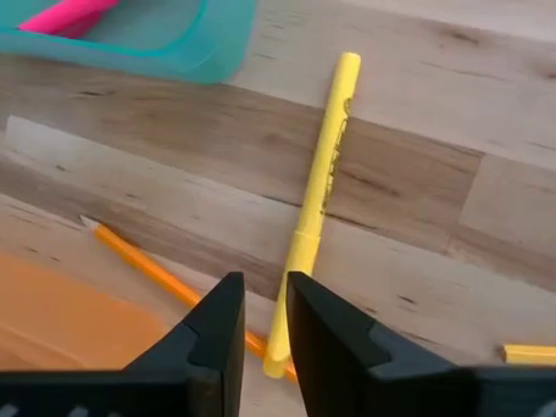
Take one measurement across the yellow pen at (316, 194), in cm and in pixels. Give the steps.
Physical size ≈ 13.9 cm
Endpoints: (272, 375), (352, 53)
Size in the image = √((352 − 272)² + (375 − 53)²) = 332 px
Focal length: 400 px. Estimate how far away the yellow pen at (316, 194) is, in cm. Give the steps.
Distance from the camera = focal length × physical size ÷ size in the image = 400 × 13.9 ÷ 332 = 16.7 cm
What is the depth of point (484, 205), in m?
0.156
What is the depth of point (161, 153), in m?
0.194
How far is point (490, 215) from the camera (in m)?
0.156
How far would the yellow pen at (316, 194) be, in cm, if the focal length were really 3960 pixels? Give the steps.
Distance from the camera = focal length × physical size ÷ size in the image = 3960 × 13.9 ÷ 332 = 165.8 cm
